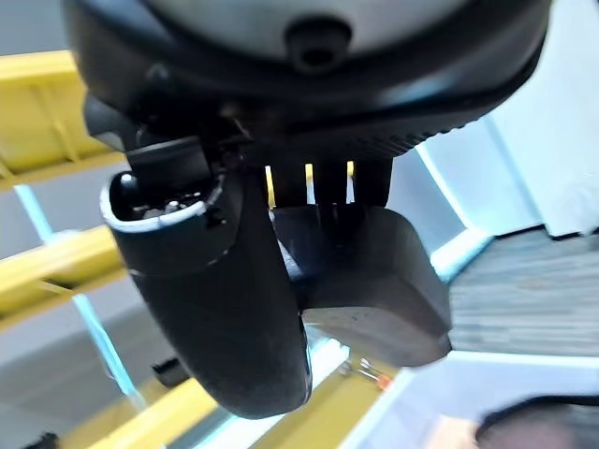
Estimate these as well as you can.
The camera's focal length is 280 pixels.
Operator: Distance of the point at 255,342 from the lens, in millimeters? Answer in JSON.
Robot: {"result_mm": 72}
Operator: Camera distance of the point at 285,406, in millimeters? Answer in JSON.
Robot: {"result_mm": 86}
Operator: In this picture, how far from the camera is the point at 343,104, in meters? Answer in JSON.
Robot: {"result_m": 0.05}
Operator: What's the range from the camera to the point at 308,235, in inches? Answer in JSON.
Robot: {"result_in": 4}
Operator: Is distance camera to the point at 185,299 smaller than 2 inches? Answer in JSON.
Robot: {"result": false}
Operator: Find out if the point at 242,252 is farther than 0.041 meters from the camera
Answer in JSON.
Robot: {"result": true}
